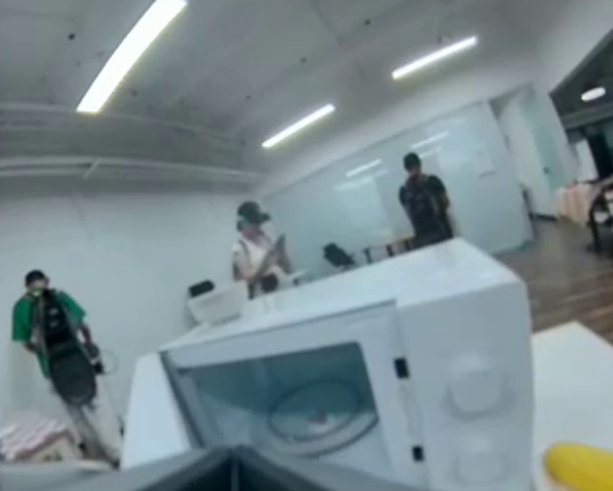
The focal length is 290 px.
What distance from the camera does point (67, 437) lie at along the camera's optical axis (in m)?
0.75

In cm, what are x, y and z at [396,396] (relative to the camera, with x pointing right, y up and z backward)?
(9.3, -14.1, -26.5)

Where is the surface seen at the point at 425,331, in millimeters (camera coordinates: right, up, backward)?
(95, -64, -224)

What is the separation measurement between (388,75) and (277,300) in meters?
5.74

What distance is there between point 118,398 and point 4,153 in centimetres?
292.0

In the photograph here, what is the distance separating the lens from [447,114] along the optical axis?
4841mm

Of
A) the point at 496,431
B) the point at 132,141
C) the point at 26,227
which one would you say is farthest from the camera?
the point at 132,141

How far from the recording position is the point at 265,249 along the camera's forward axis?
87.94 inches

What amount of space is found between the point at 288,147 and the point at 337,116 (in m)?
1.13

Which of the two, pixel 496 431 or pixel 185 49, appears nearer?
pixel 496 431

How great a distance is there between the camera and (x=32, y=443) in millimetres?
650

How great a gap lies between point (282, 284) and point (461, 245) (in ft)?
5.86

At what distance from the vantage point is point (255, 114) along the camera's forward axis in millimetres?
5199

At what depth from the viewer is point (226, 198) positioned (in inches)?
217.97

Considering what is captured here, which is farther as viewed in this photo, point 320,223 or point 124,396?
point 320,223

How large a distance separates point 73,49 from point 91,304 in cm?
265.3

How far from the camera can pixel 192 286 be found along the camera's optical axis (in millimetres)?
3582

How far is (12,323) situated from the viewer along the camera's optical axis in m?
1.70

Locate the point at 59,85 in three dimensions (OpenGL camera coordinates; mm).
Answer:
(-2484, 1900, -2370)

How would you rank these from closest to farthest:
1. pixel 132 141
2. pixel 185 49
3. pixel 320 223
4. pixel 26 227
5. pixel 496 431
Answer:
pixel 496 431 < pixel 26 227 < pixel 185 49 < pixel 132 141 < pixel 320 223

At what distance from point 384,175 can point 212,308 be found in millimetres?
5363

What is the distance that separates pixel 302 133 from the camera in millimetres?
5861

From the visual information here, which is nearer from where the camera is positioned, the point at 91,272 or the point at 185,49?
the point at 91,272
